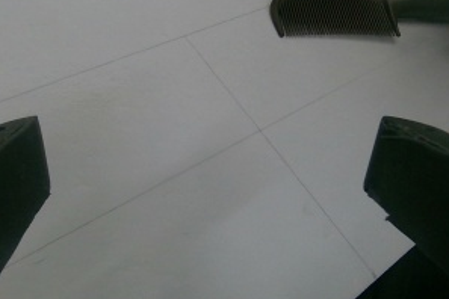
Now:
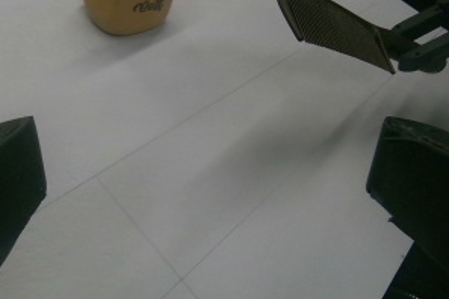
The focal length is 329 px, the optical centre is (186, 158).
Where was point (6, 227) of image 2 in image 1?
on the gripper
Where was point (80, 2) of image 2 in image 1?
out of view
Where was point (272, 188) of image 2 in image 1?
[361, 73]
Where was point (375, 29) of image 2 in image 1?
moved
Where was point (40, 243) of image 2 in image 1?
[132, 79]
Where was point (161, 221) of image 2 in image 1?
[244, 81]
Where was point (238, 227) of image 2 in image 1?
[321, 99]
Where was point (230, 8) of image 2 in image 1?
out of view
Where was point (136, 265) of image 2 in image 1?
[218, 111]
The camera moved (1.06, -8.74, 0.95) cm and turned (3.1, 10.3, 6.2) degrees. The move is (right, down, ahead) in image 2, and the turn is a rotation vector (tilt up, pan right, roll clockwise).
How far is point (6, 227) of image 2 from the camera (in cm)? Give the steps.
Match in image 1: it moves with the camera, so can't triangulate
Estimated depth ≈ 7.2 cm
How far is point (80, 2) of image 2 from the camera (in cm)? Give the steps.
Match in image 1: out of view, so can't triangulate
Estimated depth ≈ 32.5 cm
